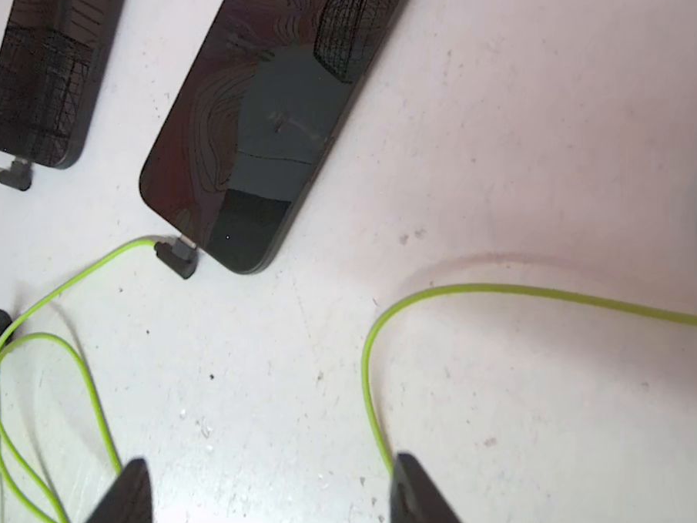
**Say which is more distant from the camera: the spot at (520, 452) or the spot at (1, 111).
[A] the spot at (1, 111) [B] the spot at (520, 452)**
A

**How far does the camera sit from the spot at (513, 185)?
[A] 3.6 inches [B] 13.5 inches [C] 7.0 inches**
C

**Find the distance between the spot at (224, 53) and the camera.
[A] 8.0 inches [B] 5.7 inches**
A

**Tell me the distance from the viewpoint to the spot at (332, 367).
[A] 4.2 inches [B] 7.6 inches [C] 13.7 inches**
B

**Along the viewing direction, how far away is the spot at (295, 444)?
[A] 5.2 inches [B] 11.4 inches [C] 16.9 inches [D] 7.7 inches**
D

